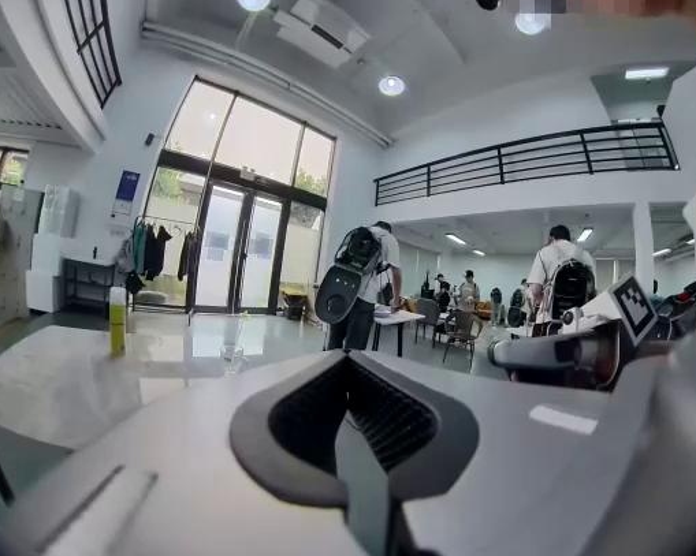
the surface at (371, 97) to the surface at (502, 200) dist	13.3 feet
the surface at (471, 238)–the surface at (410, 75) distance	14.1 feet
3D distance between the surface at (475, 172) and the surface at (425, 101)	8.0 feet
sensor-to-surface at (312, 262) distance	14.9 feet
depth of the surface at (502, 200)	9.5 feet
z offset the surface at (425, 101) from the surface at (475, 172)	1.8 feet
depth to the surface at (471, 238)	16.1 feet
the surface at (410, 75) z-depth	10.6 feet
